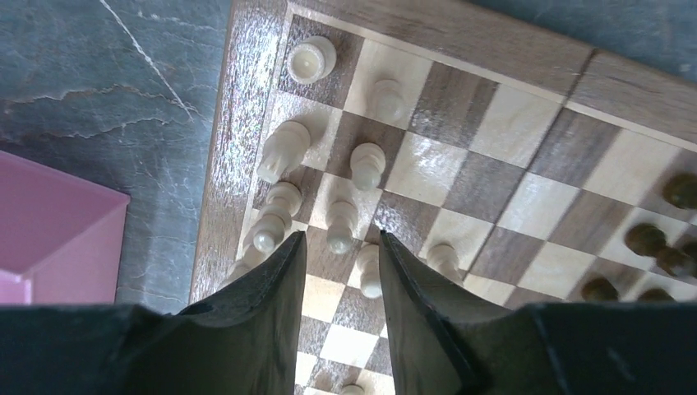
<question>Compared to the dark pawn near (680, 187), is the checkered wooden board near (521, 181) more to the left or to the right in this photo?
A. right
B. left</question>
<answer>B</answer>
<question>Is the claw currently positioned right of the pink tray near (62, 213)?
A. Yes
B. No</question>
<answer>A</answer>
<question>If the gripper were moved 0.05 m forward, would its fingertips pass beyond the dark pawn?
A. Yes
B. No</question>
<answer>A</answer>
